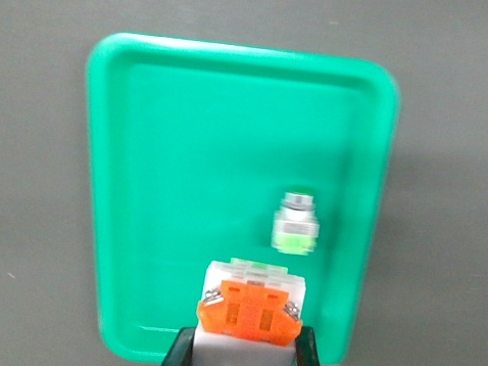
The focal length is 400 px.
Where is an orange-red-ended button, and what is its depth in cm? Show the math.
Location: (249, 312)
Edges: (199, 302), (301, 321)
Span in pixels = √((301 - 199)² + (321 - 302)²) = 104 px
Physical span ≈ 3.8 cm
Distance from the camera = focal length × physical span / span in pixels = 400 × 3.8 / 104 = 14.6 cm
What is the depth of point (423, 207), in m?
0.406
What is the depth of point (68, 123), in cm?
36.8
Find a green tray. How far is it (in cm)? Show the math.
Location: (205, 130)
Edges: (93, 192), (374, 224)
Span in pixels = √((374 - 93)² + (224 - 192)²) = 283 px
Physical span ≈ 26.5 cm
Distance from the camera = focal length × physical span / span in pixels = 400 × 26.5 / 283 = 37.5 cm
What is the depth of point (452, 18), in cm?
34.3
